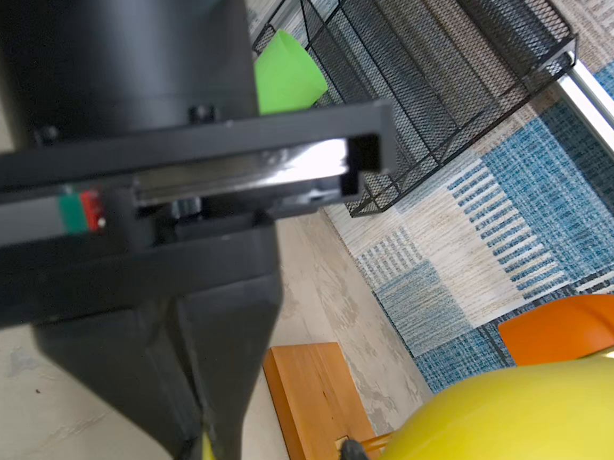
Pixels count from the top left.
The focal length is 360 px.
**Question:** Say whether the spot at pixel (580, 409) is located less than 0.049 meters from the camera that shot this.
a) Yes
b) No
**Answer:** b)

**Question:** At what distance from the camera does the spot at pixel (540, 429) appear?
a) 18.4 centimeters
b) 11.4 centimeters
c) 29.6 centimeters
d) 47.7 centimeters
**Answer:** b)

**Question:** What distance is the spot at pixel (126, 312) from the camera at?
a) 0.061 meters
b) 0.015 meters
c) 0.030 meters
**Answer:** a)

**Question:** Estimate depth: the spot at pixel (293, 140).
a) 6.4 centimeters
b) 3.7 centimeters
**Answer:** a)

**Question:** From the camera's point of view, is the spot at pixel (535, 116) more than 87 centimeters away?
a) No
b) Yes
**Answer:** a)

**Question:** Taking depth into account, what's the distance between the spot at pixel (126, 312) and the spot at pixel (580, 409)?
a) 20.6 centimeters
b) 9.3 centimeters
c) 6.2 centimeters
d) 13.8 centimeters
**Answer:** d)

